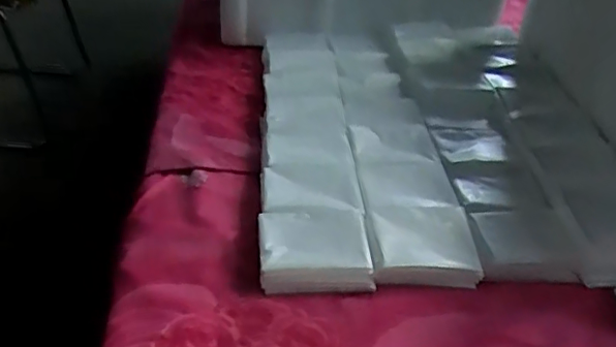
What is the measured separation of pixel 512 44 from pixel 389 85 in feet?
0.578

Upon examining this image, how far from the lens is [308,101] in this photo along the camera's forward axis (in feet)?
2.195

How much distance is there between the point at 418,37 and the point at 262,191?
1.124 feet

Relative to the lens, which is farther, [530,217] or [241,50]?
[241,50]

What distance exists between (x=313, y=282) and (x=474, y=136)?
0.255m

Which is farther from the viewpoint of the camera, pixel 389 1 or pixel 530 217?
pixel 389 1

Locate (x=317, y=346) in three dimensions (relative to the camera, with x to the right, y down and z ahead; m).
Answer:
(0.007, 0.123, 0.421)

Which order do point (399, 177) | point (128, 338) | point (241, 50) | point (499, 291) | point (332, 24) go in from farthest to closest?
point (332, 24), point (241, 50), point (399, 177), point (499, 291), point (128, 338)

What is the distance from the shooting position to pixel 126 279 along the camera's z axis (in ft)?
1.553

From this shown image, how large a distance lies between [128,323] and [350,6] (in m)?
0.569

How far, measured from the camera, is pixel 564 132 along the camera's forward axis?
23.17 inches

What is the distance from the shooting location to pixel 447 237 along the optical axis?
481 mm

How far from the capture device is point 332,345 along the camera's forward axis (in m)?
0.424

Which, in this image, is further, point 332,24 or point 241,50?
point 332,24

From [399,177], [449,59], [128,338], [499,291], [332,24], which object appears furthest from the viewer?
[332,24]

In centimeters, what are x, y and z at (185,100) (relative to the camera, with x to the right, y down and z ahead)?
(-15.0, -8.9, 72.6)

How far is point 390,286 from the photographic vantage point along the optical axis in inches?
18.39

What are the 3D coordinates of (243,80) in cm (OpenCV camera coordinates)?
(-8.3, -12.1, 76.2)

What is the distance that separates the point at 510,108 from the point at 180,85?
0.396m

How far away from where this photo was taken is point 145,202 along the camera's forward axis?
0.549 m

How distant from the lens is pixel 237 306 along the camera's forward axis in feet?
1.454

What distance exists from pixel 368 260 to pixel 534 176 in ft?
0.671

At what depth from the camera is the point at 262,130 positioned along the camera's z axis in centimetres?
63.6
